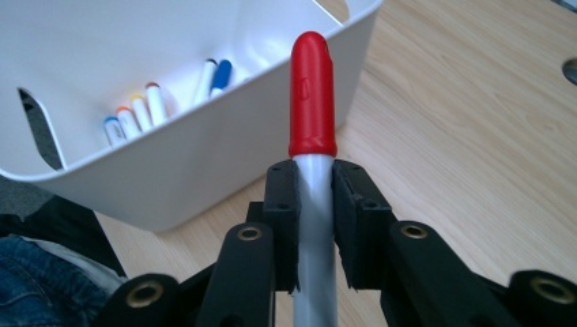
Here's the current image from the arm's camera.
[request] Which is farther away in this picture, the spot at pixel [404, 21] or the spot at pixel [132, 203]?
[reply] the spot at pixel [404, 21]
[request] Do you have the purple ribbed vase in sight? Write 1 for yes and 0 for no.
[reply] 0
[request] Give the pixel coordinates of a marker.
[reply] [313, 102]
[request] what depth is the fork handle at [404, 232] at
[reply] no fork handle in this image
